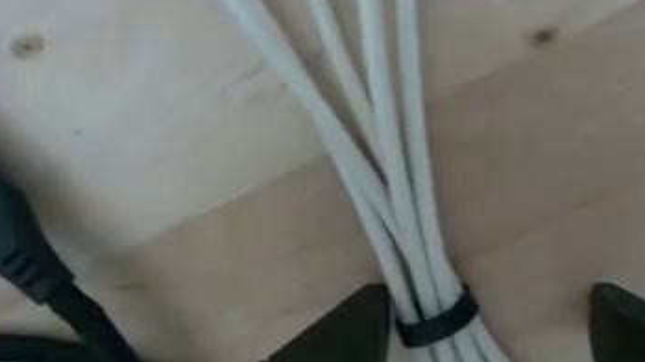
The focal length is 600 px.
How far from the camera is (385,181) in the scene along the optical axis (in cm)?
9.3

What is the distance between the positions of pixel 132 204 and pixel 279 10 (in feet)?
0.132

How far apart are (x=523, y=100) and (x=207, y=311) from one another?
65 millimetres

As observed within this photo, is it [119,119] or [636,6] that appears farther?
[119,119]

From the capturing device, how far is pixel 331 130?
9.2 centimetres

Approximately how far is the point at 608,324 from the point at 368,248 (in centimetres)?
4.1

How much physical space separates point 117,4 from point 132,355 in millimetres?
56

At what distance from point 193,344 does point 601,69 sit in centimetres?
8.3

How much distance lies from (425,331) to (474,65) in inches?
1.68

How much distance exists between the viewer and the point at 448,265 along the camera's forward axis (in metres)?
0.094

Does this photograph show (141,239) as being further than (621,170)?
Yes

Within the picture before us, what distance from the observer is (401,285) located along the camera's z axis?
0.096 metres

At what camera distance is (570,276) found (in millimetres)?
93

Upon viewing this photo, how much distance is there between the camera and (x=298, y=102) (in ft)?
0.309

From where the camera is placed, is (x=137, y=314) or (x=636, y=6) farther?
(x=137, y=314)

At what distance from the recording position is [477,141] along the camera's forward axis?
0.090 metres

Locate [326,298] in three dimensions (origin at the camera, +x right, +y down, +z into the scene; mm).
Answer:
(1, 20, 102)

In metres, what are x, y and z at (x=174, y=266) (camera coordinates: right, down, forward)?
(-0.024, 0.015, 0.106)

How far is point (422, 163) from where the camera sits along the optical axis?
0.296 feet

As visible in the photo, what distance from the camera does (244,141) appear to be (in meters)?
0.098

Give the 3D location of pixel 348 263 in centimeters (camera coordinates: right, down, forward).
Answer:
(0.5, 1.4, 10.0)
